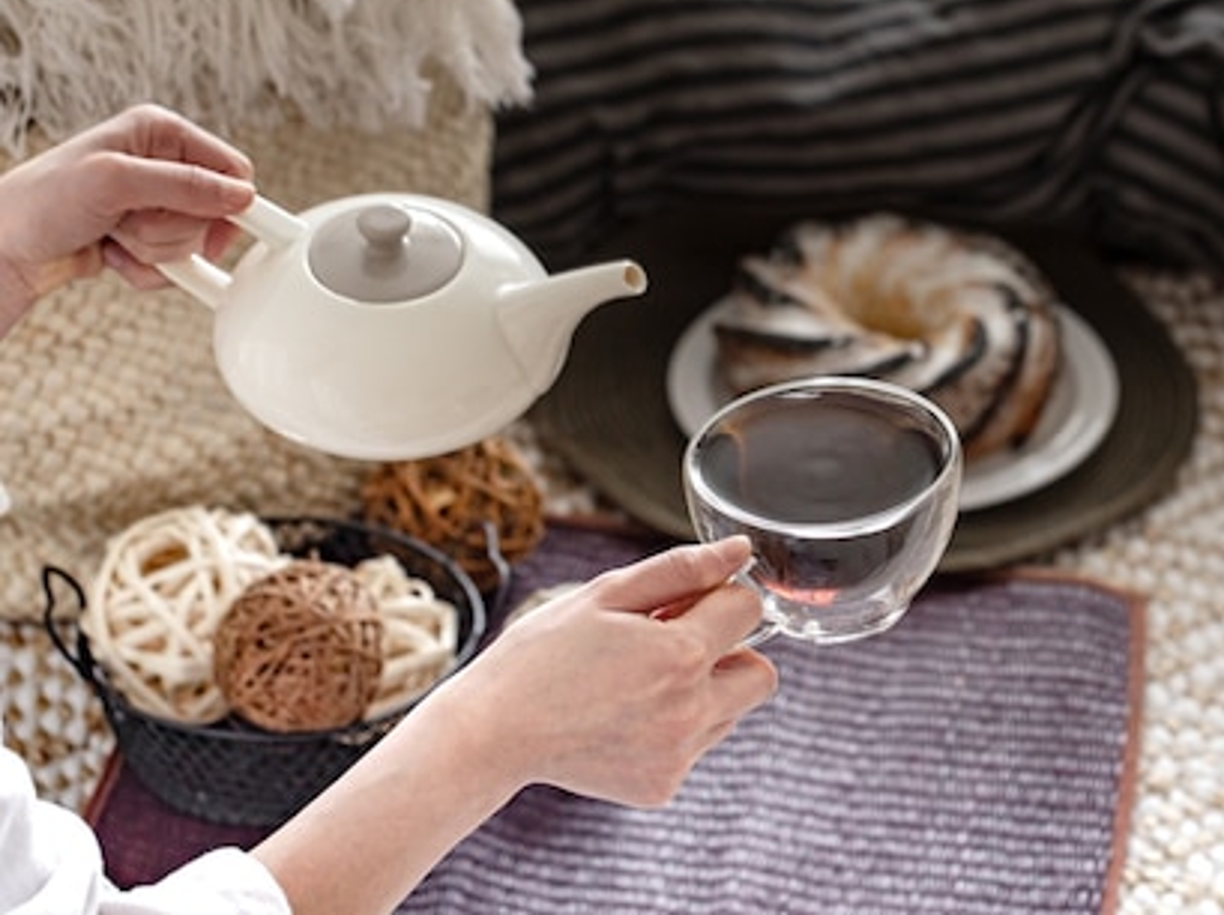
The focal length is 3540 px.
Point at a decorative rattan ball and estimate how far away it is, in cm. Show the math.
Pixel: (175, 605)
Opposite edges: (133, 704), (210, 506)
Span in the image = √((210 − 133)² + (704 − 506)²) = 212 px
True span ≈ 11.1 cm
Distance = focal length × true span ÷ span in the image = 3540 × 11.1 ÷ 212 = 185.3 cm
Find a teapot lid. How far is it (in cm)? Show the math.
Pixel: (384, 252)
Opposite edges: (309, 255), (465, 249)
Span in the image = √((465 − 309)² + (255 − 249)²) = 156 px
True span ≈ 7.1 cm
Distance = focal length × true span ÷ span in the image = 3540 × 7.1 ÷ 156 = 161.1 cm
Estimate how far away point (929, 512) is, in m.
1.567
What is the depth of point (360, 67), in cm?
195.3
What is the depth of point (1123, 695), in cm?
200.9
